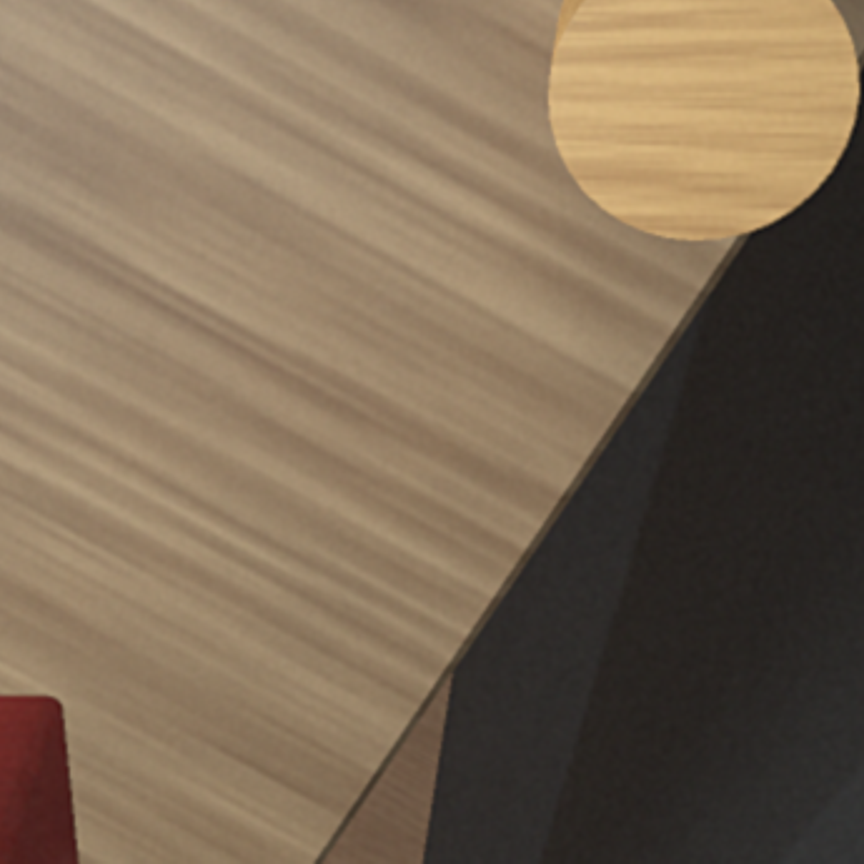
Q: Which ways, and how much each, should the gripper shift so its fingertips land on the cylinder seen at (699,78)?
[1] 0.027 m left, 0.038 m up, 0.082 m forward [2] 0.027 m left, 0.038 m down, 0.082 m forward [3] 0.027 m right, 0.038 m down, 0.082 m forward [4] 0.027 m right, 0.038 m up, 0.082 m forward
A: 4
Q: how far do the fingers have to go forward to get to the surface at (379,416)
[1] 0.192 m [2] 0.132 m
A: 2
Q: Which way should I jog the tool to line it up with the surface at (679,324), left or right?
[1] left [2] right
A: 2
Q: Left/right offset of the surface at (379,416) with respect to the end effector in metres?
A: 0.013 m left
